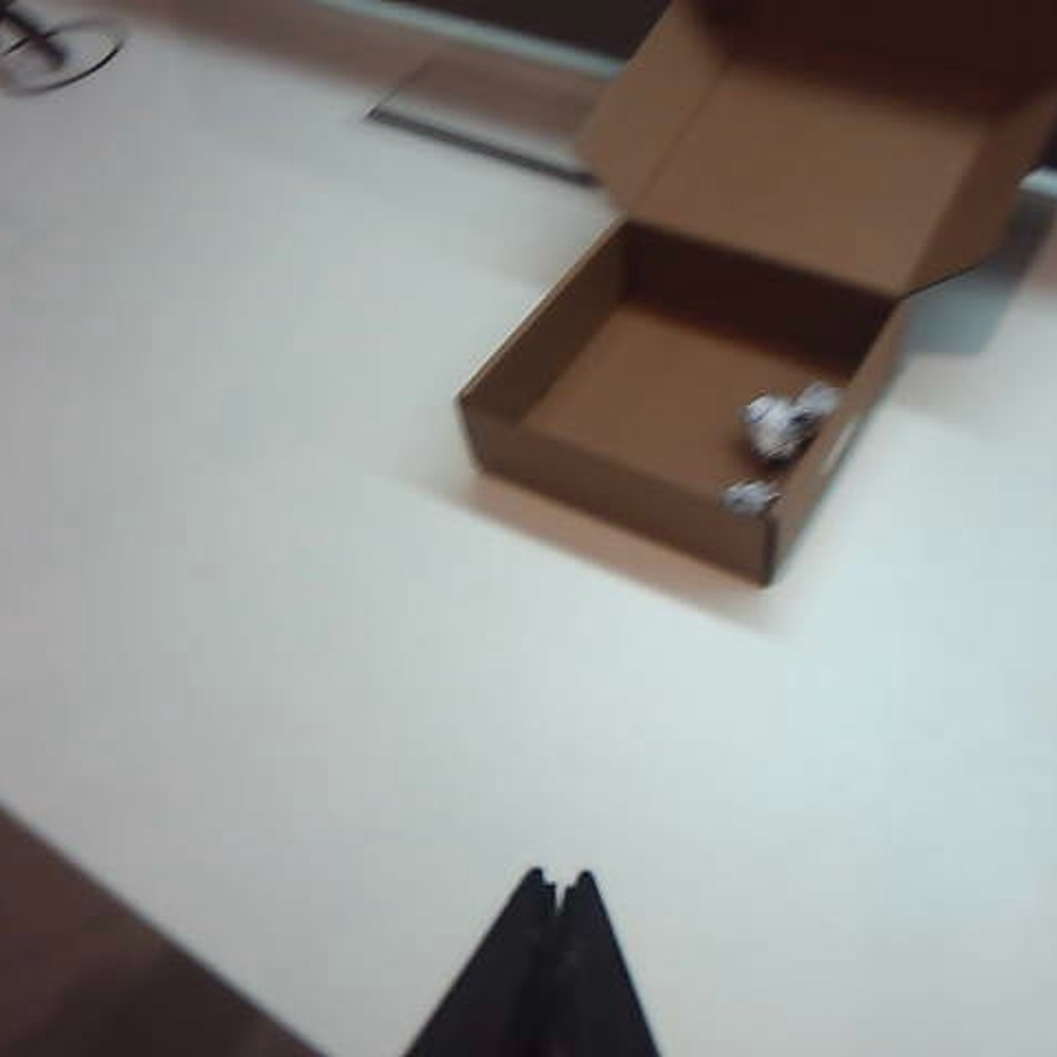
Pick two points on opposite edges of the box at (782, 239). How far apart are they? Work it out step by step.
True size ≈ 23.3 cm
Edges: (582, 145), (903, 296)
Size in the image = √((903 - 582)² + (296 - 145)²) = 355 px
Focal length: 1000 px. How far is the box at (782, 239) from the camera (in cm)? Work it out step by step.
Depth = focal length · true size / size in the image = 1000 · 23.3 / 355 = 65.6 cm
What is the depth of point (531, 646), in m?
0.543
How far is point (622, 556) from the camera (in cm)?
57.5
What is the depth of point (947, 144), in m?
0.644
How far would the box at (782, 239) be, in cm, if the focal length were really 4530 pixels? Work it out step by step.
Depth = focal length · true size / size in the image = 4530 · 23.3 / 355 = 297.3 cm
